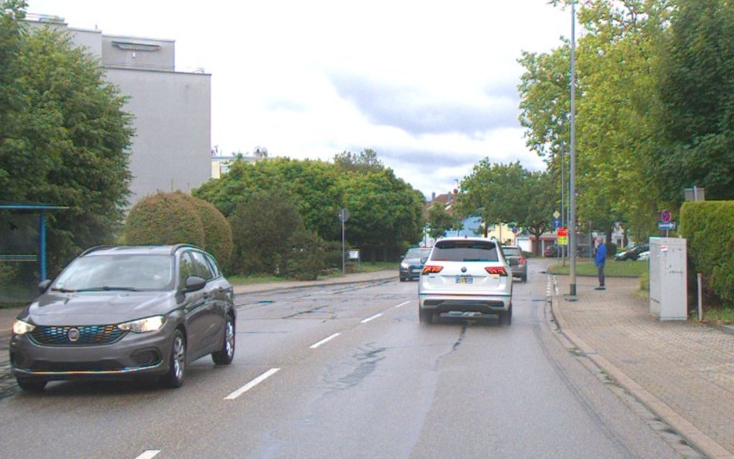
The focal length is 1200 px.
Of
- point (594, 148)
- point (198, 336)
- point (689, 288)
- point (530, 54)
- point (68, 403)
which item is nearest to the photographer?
point (68, 403)

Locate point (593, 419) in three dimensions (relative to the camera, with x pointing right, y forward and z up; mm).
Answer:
(2000, 10625, -1594)

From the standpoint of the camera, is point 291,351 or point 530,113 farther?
point 530,113

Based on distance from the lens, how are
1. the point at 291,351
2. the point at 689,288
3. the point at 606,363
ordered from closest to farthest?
the point at 606,363 → the point at 291,351 → the point at 689,288

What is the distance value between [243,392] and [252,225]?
3868 centimetres

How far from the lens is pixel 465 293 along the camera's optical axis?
73.2 feet

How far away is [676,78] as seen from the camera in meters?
31.0

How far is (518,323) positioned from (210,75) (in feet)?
165

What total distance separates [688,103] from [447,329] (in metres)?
12.7

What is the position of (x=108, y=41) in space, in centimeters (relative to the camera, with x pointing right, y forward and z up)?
(-1511, 7050, 1048)

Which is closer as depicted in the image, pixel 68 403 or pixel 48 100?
pixel 68 403

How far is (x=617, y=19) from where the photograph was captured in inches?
2628

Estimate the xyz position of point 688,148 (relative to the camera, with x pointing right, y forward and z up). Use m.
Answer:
(8.39, 31.44, 2.01)

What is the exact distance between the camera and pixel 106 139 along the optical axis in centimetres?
3467

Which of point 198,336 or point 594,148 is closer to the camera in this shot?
point 198,336

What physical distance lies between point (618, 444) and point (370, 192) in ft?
210

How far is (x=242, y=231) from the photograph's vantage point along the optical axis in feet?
165

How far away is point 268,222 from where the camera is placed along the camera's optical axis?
50623 mm

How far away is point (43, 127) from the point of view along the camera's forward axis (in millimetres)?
27628

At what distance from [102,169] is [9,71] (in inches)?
247

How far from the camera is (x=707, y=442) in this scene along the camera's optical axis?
9339mm

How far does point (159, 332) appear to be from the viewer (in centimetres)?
1300

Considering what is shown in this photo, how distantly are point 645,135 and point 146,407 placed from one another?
98.6 feet
